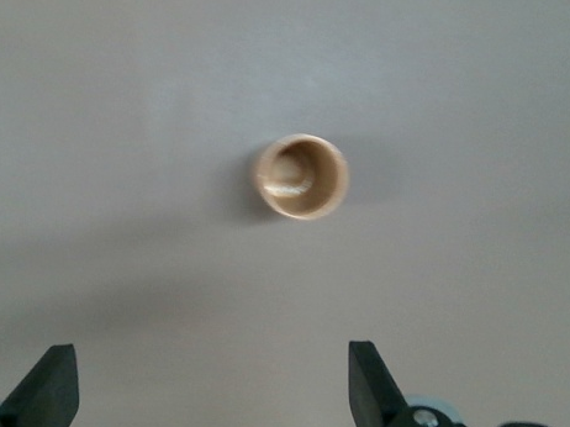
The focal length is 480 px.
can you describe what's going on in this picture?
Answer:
a small, shiny tan cup sits by itself on a plain grey surface, seen from above. two dark gripper fingers poke in at the bottom edge, spread apart and not holding anything.
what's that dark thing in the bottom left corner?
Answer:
a gripper finger
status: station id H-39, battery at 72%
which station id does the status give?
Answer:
the station id is H-39.
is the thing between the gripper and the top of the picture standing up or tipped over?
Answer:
standing upright
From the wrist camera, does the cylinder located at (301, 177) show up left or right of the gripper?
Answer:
Should be right.
